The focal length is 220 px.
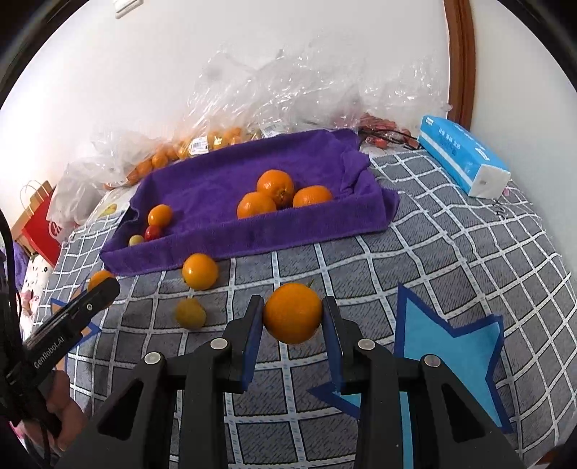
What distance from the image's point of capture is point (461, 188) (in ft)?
0.767

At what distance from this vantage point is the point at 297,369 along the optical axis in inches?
5.32

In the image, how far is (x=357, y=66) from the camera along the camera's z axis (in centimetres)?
24.9

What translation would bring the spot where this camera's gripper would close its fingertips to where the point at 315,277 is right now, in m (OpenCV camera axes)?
(0.018, -0.009, 0.059)

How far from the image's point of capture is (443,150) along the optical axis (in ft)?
0.843

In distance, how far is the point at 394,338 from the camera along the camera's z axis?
5.51 inches

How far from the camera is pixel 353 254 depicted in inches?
7.71

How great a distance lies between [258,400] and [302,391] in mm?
31

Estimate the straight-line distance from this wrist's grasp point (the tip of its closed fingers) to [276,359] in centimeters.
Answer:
4.7

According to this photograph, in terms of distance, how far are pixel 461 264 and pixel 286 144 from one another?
306 millimetres

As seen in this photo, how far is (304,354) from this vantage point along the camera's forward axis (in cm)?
14.2

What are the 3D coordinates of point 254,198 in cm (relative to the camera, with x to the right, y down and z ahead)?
(-3.7, -4.7, 21.3)

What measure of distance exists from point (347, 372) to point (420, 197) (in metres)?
0.249

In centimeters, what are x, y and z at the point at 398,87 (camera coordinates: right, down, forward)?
(22.4, -33.6, 34.2)

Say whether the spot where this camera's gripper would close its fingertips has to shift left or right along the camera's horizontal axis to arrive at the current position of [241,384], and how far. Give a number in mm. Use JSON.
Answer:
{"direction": "left", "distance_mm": 19}

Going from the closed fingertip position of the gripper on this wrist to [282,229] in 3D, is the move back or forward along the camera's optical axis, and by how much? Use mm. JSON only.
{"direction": "forward", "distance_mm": 75}

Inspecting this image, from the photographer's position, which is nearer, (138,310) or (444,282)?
(444,282)

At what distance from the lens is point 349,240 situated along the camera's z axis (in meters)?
0.211

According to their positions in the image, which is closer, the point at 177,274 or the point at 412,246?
the point at 412,246

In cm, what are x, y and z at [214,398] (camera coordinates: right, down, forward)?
(-2.3, 4.5, 5.1)

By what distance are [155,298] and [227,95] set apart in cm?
40.7

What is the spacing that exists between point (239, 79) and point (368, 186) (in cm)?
36.4

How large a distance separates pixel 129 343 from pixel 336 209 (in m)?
0.238

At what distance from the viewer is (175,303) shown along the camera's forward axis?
18.7 centimetres

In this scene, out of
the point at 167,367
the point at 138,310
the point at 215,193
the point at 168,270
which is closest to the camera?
the point at 167,367

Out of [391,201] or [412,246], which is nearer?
[412,246]

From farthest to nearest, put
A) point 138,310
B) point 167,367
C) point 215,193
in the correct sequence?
point 215,193 → point 138,310 → point 167,367
